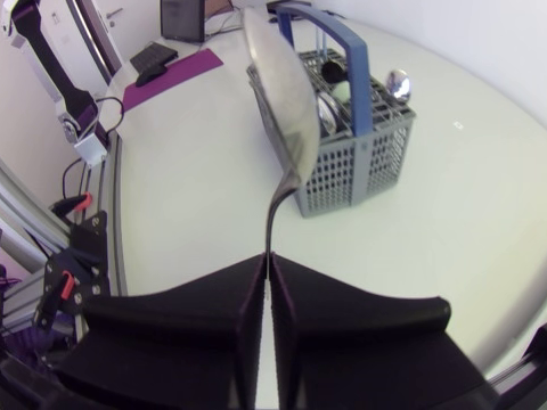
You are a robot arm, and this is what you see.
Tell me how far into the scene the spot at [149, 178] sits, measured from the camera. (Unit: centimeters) The spot at [149, 178] sits about 43.7 centimeters away.
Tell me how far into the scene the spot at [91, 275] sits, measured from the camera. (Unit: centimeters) The spot at [91, 275] sits about 27.4 centimeters away.
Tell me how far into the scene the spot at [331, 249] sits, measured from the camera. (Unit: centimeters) The spot at [331, 249] sits about 29.8 centimeters away.
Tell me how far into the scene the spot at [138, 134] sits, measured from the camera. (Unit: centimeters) The spot at [138, 134] sits about 54.3 centimeters away.
